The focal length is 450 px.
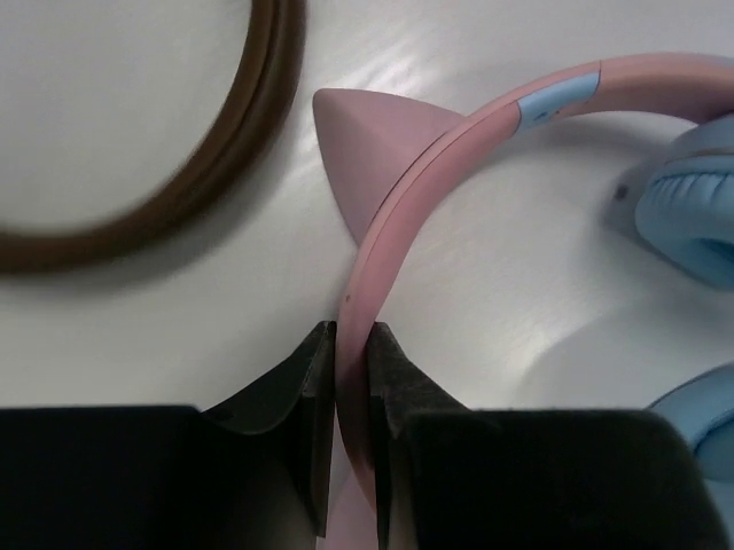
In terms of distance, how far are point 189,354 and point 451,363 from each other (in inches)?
3.53

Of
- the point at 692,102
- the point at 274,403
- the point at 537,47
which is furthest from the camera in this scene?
the point at 537,47

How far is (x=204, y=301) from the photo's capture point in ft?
0.485

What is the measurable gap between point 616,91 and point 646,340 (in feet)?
0.315

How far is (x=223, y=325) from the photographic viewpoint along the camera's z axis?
0.149 m

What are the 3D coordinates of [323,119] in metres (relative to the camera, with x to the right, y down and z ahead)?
(-0.015, -0.052, 0.144)

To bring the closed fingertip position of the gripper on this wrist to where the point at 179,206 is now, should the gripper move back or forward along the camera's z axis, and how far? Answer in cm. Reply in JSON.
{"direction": "back", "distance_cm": 3.0}

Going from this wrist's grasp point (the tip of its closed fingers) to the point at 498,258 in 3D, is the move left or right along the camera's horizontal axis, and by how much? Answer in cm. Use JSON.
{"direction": "right", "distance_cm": 5.1}

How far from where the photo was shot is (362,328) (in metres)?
0.123

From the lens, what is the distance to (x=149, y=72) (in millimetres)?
140

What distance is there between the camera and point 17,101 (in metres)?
0.136

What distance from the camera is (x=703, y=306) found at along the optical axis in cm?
17.1

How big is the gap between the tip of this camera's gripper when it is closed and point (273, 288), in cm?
3.0

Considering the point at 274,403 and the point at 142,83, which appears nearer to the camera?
the point at 274,403

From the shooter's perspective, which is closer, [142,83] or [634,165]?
[142,83]

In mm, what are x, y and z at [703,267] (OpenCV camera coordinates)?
(113, -5, 150)

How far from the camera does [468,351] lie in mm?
161

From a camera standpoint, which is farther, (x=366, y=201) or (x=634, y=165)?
(x=634, y=165)

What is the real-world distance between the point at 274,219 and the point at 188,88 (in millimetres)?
49

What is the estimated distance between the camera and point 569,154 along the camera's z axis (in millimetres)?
160

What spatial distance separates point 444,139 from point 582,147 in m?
0.069

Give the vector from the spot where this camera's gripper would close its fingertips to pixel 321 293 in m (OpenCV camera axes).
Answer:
(-0.011, -0.012, 0.003)

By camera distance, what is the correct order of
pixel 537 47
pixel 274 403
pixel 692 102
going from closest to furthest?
1. pixel 274 403
2. pixel 692 102
3. pixel 537 47

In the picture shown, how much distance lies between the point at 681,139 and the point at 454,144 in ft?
0.242

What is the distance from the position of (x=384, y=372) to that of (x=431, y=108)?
89mm

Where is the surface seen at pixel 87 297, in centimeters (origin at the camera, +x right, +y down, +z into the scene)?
(-9.1, 0.5, 14.3)

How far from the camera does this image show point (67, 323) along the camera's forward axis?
14.3cm
